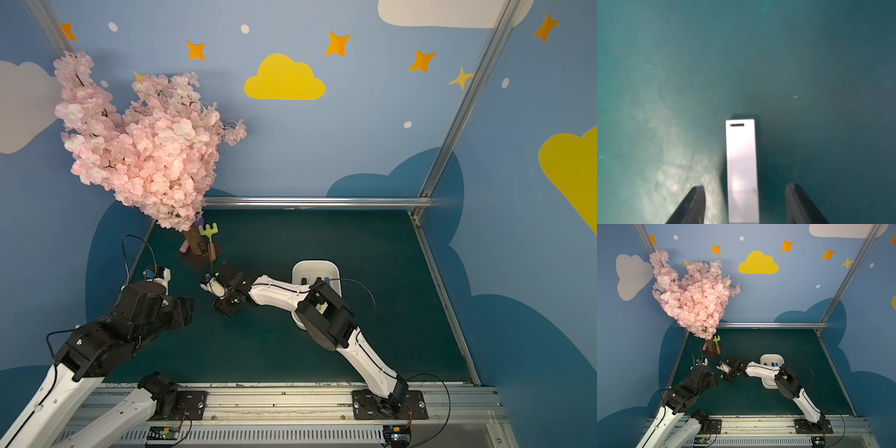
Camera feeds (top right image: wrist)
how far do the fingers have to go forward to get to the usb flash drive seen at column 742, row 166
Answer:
Approx. 0.5in.
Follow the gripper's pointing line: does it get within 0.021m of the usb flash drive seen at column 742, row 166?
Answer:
Yes.
